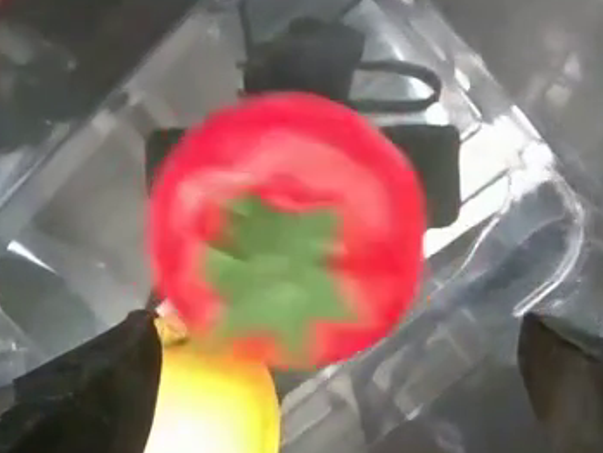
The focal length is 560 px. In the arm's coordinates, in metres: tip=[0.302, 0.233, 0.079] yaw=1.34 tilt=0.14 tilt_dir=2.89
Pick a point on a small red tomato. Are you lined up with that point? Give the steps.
Small red tomato: at (287, 248)
Spot straight below the gripper: (340, 315)
Gap right in the image: about -0.012 m
Gap up in the image: about 0.015 m
Image right, in the arm's axes = (cos(yaw), sin(yaw)) = (cos(1.34), sin(1.34)) = (0.229, 0.973)
Image up, in the arm's axes = (-sin(yaw), cos(yaw)) = (-0.973, 0.229)
Move = gap right * image right + gap up * image up = -0.012 * (0.229, 0.973) + 0.015 * (-0.973, 0.229) = (-0.017, -0.008) m
Goal = tip + move = (0.302, 0.233) + (-0.017, -0.008) = (0.285, 0.225) m
Distance to move = sqrt((-0.017)^2 + (-0.008)^2) = 0.019 m
Lined up (within 0.02 m)? 0.019 < 0.02, so yes
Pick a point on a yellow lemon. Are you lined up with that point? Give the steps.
Yellow lemon: at (206, 452)
Spot straight below the gripper: (340, 315)
Gap right in the image: about -0.033 m
Gap up in the image: about -0.044 m
Image right, in the arm's axes = (cos(yaw), sin(yaw)) = (cos(1.34), sin(1.34)) = (0.229, 0.973)
Image up, in the arm's axes = (-sin(yaw), cos(yaw)) = (-0.973, 0.229)
Move = gap right * image right + gap up * image up = -0.033 * (0.229, 0.973) + (-0.044) * (-0.973, 0.229) = (0.035, -0.042) m
Goal = tip + move = (0.302, 0.233) + (0.035, -0.042) = (0.337, 0.191) m
Distance to move = sqrt(0.035^2 + (-0.042)^2) = 0.055 m
Lined up (within 0.02 m)? 0.055 >= 0.02, so no
